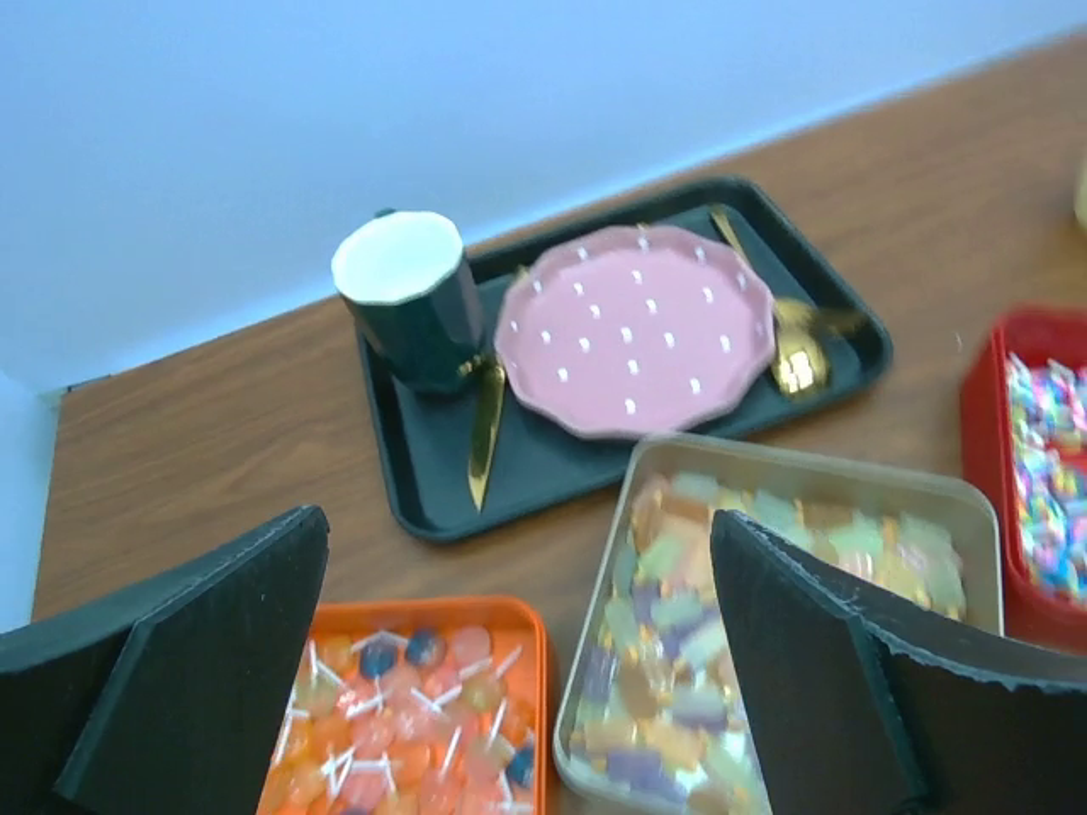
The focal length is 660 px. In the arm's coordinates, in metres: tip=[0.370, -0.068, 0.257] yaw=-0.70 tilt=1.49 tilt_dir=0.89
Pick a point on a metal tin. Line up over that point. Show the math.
Metal tin: at (877, 488)
Where the gripper would land: (614, 735)
Error right in the picture ≈ 0.152 m
Error up in the picture ≈ 0.111 m
Picture right, in the arm's axes = (cos(yaw), sin(yaw)) = (cos(-0.70), sin(-0.70)) = (0.765, -0.644)
Picture up, in the arm's axes = (-sin(yaw), cos(yaw)) = (0.644, 0.765)
Move = error right * picture right + error up * picture up = 0.152 * (0.765, -0.644) + 0.111 * (0.644, 0.765) = (0.188, -0.013) m
Target = tip + move = (0.370, -0.068) + (0.188, -0.013) = (0.558, -0.081) m
Distance to move = sqrt(0.188^2 + (-0.013)^2) = 0.188 m
Lined up before the move (within 0.02 m)? 0.188 >= 0.02, so no
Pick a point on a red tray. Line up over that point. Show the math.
Red tray: at (1040, 335)
Where the gripper would land: (614, 735)
Error right in the picture ≈ 0.277 m
Error up in the picture ≈ 0.208 m
Picture right, in the arm's axes = (cos(yaw), sin(yaw)) = (cos(-0.70), sin(-0.70)) = (0.765, -0.644)
Picture up, in the arm's axes = (-sin(yaw), cos(yaw)) = (0.644, 0.765)
Move = error right * picture right + error up * picture up = 0.277 * (0.765, -0.644) + 0.208 * (0.644, 0.765) = (0.346, -0.019) m
Target = tip + move = (0.370, -0.068) + (0.346, -0.019) = (0.716, -0.087) m
Distance to move = sqrt(0.346^2 + (-0.019)^2) = 0.347 m
Lined up before the move (within 0.02 m)? 0.347 >= 0.02, so no
